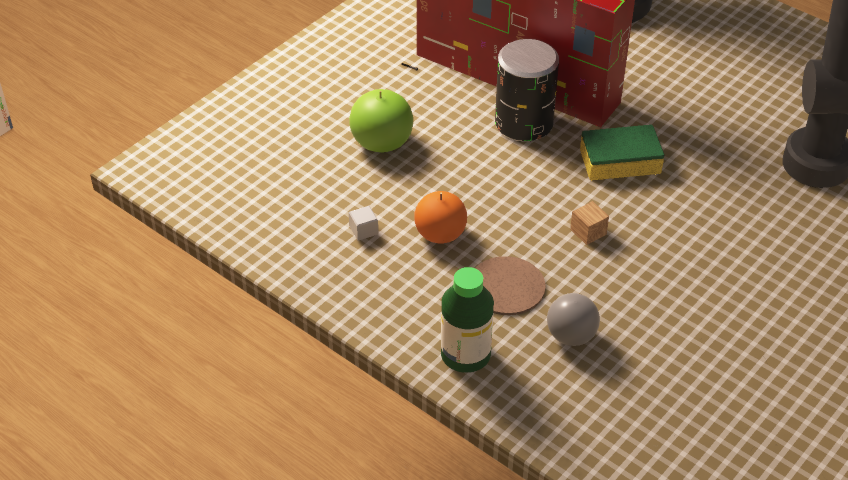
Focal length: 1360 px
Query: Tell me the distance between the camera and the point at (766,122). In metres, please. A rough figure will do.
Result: 1.7m
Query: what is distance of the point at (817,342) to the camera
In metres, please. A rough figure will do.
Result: 1.5m
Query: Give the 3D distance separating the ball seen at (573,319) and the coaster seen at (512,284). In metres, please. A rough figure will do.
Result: 0.1m
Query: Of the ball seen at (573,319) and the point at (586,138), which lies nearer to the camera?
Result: The ball seen at (573,319)
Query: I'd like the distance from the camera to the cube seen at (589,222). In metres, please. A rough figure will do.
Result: 1.6m
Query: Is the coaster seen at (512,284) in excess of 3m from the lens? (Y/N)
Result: N
